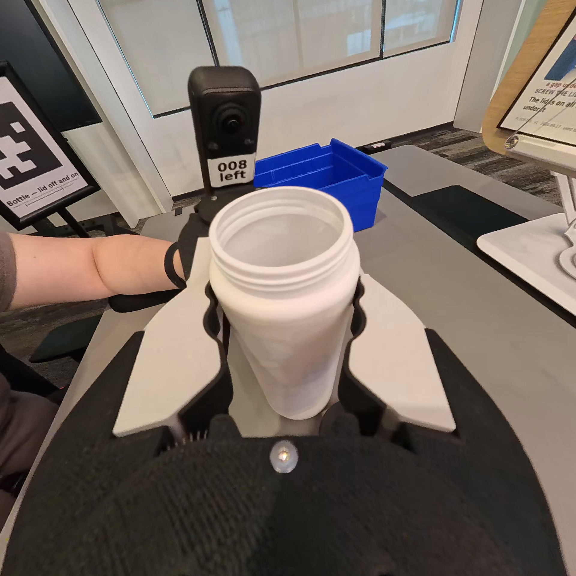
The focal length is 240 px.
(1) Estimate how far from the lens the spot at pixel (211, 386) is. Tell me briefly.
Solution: Approximately 6.9 cm.
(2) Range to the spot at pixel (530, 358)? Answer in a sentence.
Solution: It's roughly 23.5 cm from the lens.
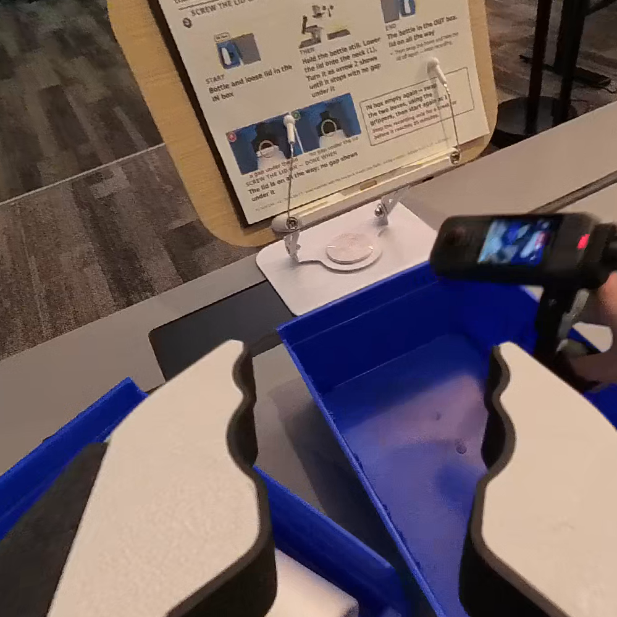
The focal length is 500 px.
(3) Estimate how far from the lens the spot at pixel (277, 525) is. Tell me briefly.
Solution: Approximately 39.6 cm.
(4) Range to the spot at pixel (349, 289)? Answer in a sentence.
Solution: It's roughly 62.4 cm from the lens.
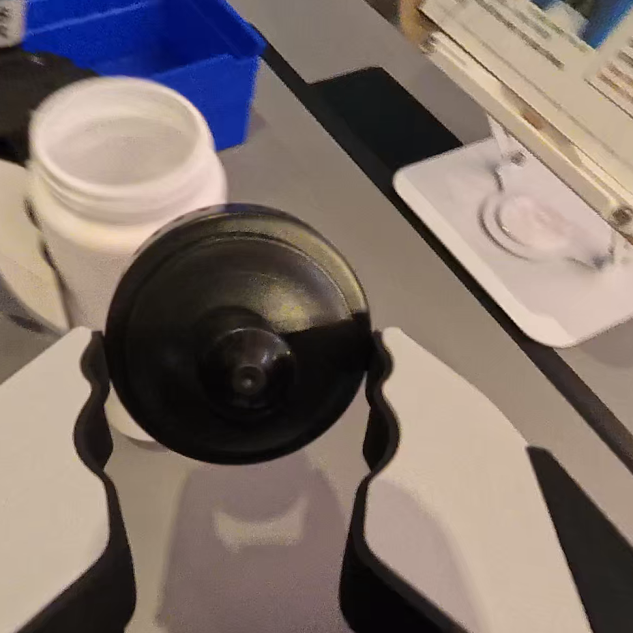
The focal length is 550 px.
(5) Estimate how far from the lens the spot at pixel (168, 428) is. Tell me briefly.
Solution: Approximately 12.9 cm.
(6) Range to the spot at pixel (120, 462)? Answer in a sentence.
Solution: It's roughly 35.4 cm from the lens.
